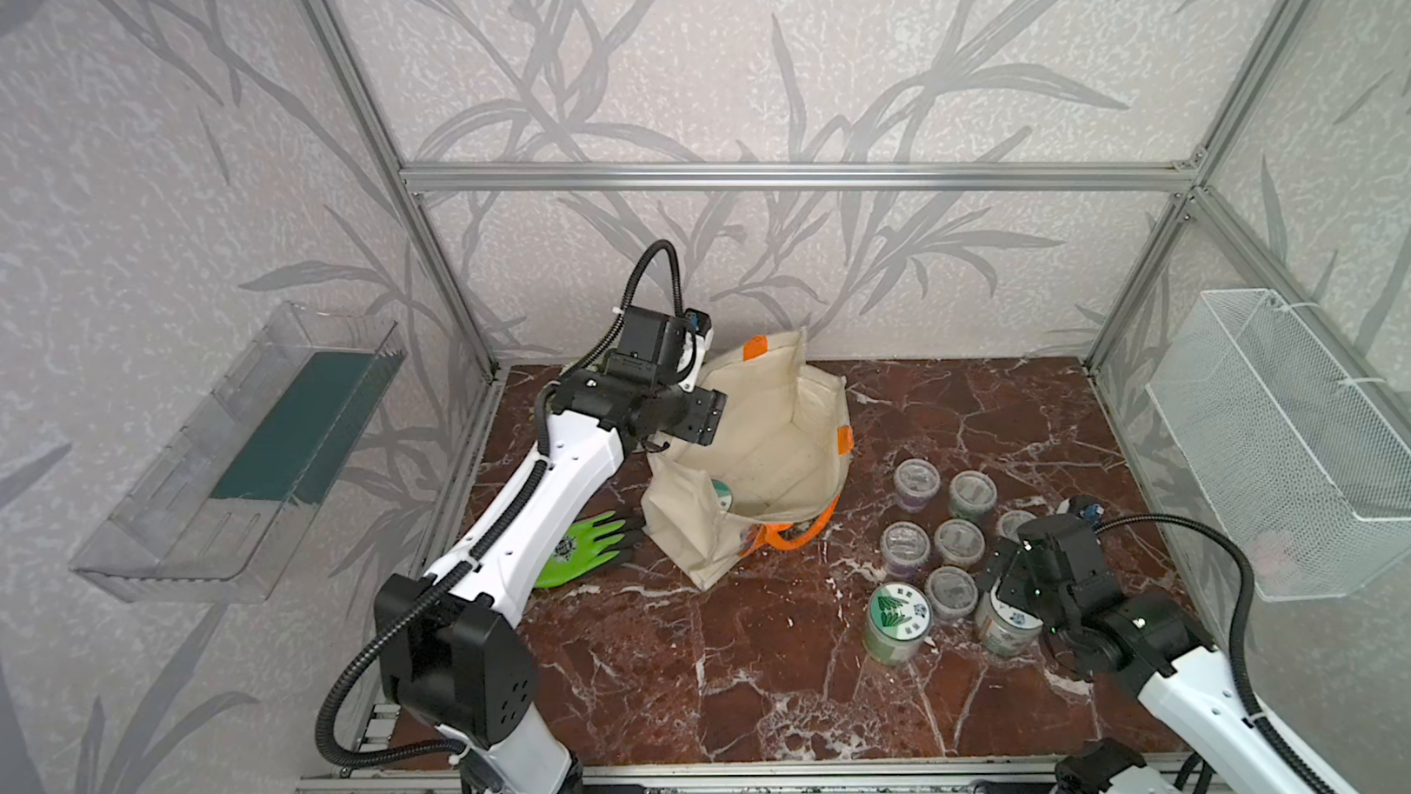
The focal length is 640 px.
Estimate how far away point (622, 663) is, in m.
0.873
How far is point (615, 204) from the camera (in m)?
1.021
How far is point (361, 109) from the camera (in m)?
0.862
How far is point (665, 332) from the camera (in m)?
0.642
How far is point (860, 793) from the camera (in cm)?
78.3
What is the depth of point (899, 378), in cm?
122.0
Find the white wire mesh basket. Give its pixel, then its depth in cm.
(1332, 512), 62.1 cm
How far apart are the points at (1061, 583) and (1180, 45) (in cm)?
74.2
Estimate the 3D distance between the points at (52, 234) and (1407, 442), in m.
1.236
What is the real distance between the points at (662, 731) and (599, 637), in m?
0.157
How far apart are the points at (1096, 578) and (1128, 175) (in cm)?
67.5
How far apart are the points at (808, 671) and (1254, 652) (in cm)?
61.8
